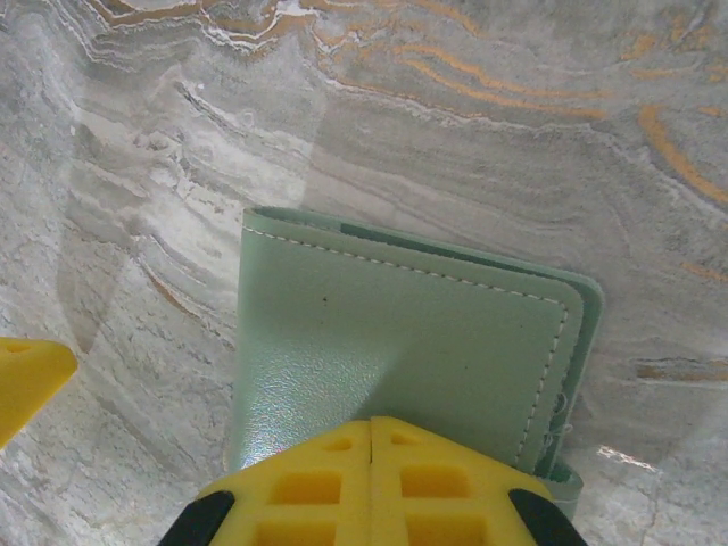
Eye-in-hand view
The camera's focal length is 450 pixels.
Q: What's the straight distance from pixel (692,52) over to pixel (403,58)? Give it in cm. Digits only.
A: 5.2
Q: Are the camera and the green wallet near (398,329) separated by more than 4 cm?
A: Yes
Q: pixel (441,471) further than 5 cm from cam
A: Yes
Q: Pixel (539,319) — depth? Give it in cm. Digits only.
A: 8.1
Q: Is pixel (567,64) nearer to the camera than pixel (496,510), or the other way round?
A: pixel (496,510)
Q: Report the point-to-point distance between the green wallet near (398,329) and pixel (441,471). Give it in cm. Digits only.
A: 2.8
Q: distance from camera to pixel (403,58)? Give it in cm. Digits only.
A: 9.4
